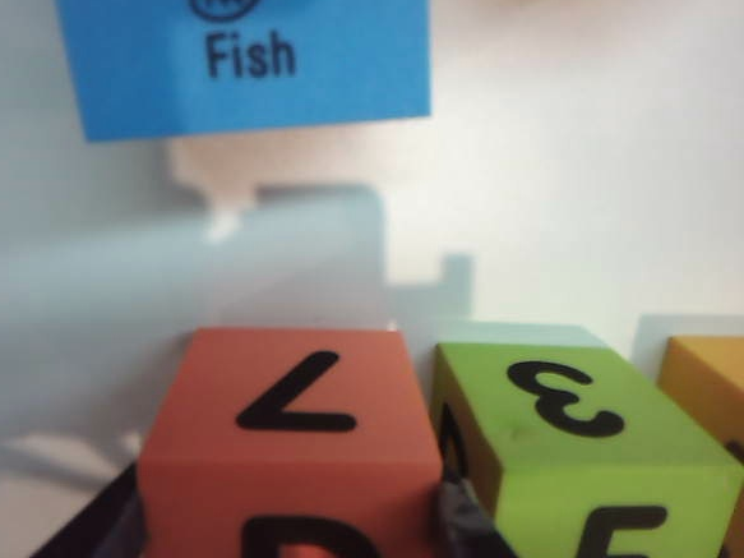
| end effector to the yellow-orange block at pixel (702,369) axial | 51 millimeters |
| the green block at pixel (586,465) left/right of gripper | Right |
| in-hand camera vertical offset from the tool axis to the red-orange block at pixel (291,446) | Up by 8 millimeters |
| sideways offset of the yellow-orange block at pixel (702,369) from fingertips | Right by 99 millimeters |
